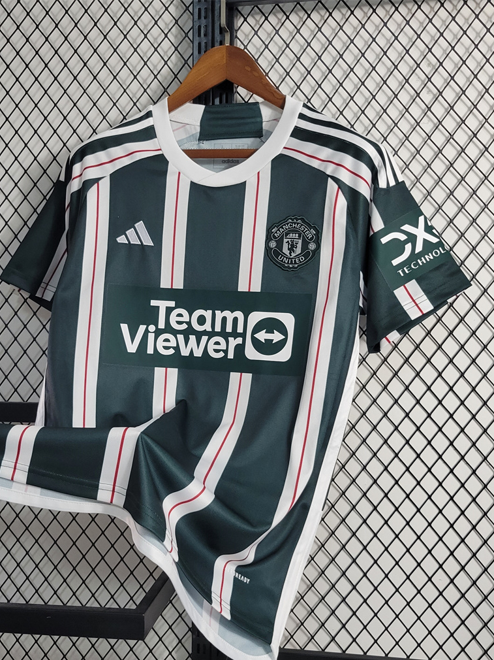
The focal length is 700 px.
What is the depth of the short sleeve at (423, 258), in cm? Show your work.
Edge pixels: (376, 182), (376, 351)
Physical size ≈ 23.5 cm
Size in pixels = 351 - 182 = 169 px
Depth = focal length × physical size / size in pixels = 700 × 23.5 / 169 = 97.3 cm
